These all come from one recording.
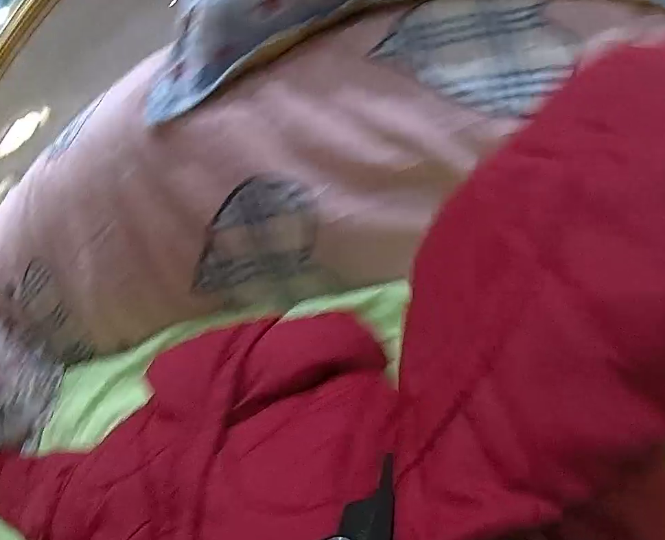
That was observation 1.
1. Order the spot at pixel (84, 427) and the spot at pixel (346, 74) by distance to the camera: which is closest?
spot at pixel (346, 74)
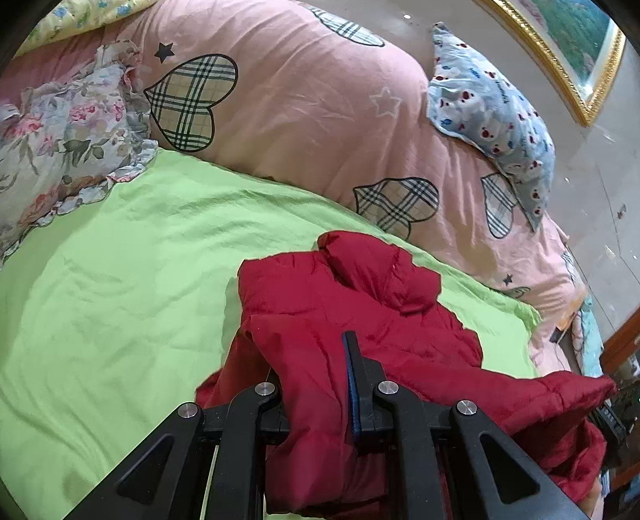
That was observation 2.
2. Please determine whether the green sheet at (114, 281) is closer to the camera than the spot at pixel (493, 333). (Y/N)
Y
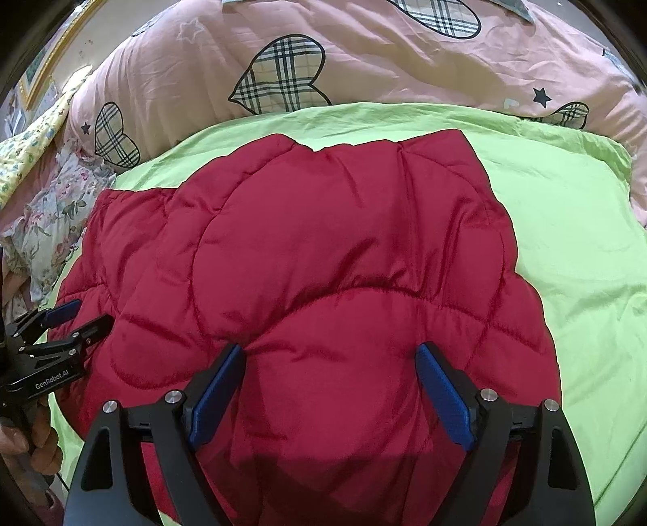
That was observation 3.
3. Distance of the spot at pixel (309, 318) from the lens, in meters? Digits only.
0.109
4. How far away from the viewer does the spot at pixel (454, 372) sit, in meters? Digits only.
0.080
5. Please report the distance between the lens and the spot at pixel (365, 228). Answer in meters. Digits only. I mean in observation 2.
0.554
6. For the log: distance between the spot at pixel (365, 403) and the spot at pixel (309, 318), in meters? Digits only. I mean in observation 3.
0.044
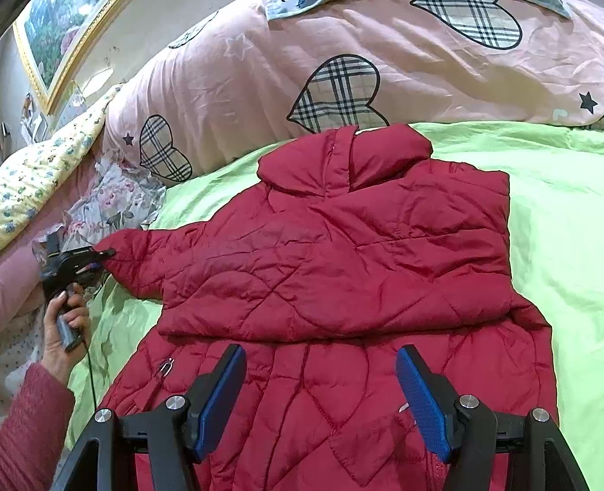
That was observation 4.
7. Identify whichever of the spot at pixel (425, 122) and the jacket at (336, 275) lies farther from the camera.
spot at pixel (425, 122)
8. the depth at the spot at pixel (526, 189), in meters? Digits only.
0.267
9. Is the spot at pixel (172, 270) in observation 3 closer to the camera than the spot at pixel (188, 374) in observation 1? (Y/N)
Y
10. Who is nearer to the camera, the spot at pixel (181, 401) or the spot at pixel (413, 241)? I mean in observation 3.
spot at pixel (181, 401)
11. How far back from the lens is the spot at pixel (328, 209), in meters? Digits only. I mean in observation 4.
0.307
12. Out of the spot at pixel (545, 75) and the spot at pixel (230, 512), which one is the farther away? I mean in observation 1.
spot at pixel (545, 75)
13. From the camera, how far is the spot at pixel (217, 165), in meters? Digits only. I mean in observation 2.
0.468
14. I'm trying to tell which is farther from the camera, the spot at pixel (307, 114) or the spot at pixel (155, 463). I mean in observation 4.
spot at pixel (307, 114)
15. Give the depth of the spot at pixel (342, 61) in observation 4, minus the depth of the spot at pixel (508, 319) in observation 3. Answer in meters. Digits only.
0.292
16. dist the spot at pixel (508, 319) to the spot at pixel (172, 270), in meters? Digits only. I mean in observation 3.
0.188
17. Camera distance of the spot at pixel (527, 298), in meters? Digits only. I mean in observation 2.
0.723
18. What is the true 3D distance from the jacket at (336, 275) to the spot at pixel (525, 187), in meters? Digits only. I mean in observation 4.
0.293
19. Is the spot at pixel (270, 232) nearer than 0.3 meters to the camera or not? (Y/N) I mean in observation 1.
N
